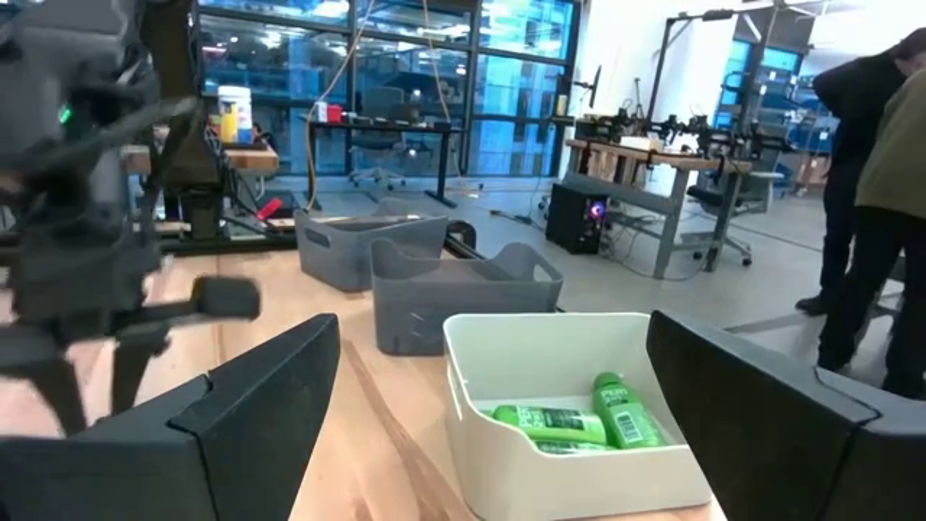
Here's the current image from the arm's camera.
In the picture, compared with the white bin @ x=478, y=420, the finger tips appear higher.
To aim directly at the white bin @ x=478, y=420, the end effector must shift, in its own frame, down.
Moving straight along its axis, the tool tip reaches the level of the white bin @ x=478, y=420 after 125 mm.
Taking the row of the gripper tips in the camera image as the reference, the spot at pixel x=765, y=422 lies below it.
